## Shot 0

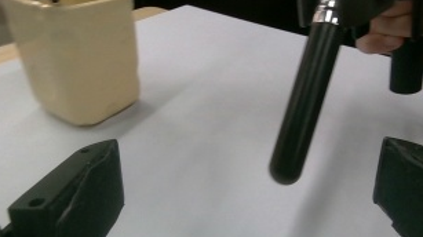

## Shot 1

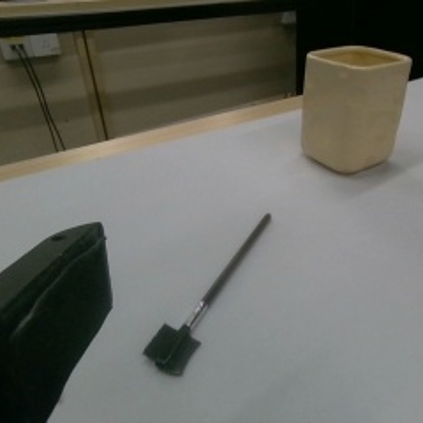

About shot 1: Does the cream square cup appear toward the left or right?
right

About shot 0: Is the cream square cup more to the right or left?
left

